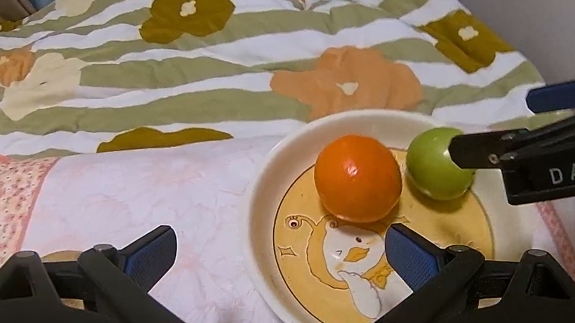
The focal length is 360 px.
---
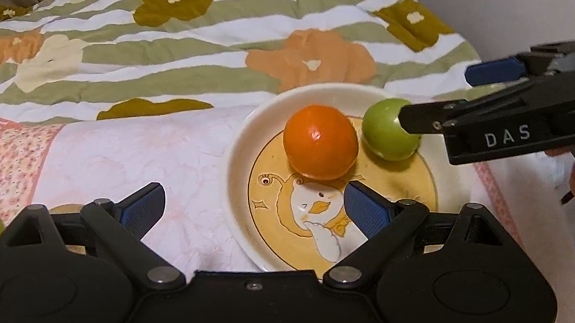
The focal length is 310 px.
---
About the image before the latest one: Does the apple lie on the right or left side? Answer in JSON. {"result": "right"}
